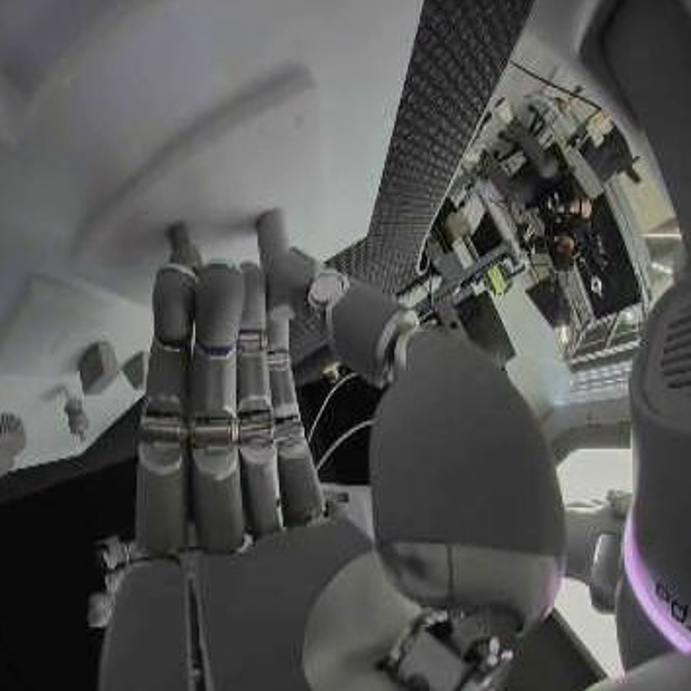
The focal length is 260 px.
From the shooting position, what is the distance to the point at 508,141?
176.7cm

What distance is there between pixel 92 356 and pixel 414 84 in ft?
0.694

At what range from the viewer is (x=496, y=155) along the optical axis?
1.883 m

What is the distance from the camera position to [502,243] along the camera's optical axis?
112.2cm

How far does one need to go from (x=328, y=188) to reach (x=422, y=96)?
0.072m

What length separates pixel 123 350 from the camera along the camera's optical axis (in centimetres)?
12.9

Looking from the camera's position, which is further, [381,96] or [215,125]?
[381,96]

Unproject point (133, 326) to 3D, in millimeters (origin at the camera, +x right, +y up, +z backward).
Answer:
(-124, 11, -123)

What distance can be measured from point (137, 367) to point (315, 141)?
154 millimetres

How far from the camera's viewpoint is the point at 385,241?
29.5 cm

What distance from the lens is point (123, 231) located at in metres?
0.075

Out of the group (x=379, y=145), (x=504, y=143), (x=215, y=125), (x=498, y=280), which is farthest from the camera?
(x=504, y=143)

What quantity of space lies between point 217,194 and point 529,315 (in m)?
3.523

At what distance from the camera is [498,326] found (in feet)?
3.774

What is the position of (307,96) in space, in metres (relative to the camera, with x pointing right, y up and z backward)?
(-0.014, 0.078, -0.086)

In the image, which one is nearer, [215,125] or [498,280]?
[215,125]

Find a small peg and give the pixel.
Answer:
(71, 414)

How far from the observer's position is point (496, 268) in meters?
1.217
